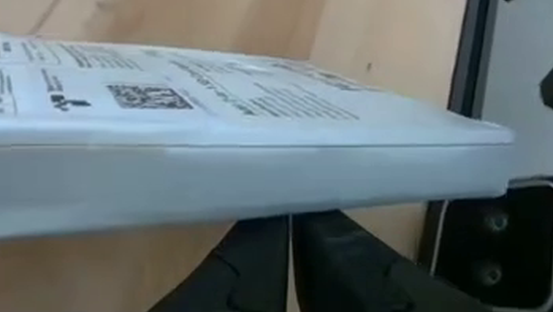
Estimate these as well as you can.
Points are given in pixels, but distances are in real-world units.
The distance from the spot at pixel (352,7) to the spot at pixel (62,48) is 12.1 centimeters.
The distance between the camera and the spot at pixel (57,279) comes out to 13.1 centimeters.
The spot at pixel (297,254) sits 9.3 centimeters from the camera.
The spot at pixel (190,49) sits 16.2 centimeters from the camera.
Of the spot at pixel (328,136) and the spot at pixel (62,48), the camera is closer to the spot at pixel (328,136).
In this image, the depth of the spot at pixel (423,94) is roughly 21.8 centimeters.
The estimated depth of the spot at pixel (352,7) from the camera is 20.7 centimeters.
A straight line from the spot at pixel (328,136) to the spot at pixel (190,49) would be 8.8 centimeters long.
